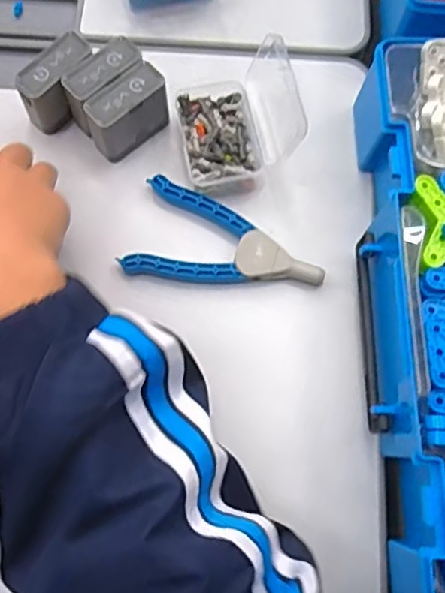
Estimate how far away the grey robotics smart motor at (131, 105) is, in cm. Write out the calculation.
Edges: (88, 136), (164, 79)
Physical size across the view ≈ 6.6 cm
Apparent size = √((164 - 88)² + (136 - 79)²) = 95 px
Focal length ≈ 590 px
Distance from the camera = focal length × physical size / apparent size = 590 × 6.6 / 95 = 41.0 cm
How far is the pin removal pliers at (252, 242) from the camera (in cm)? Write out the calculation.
Edges: (118, 260), (324, 276)
Physical size across the view ≈ 13.9 cm
Apparent size = √((324 - 118)² + (276 - 260)²) = 207 px
Distance from the camera = focal length × physical size / apparent size = 590 × 13.9 / 207 = 39.6 cm
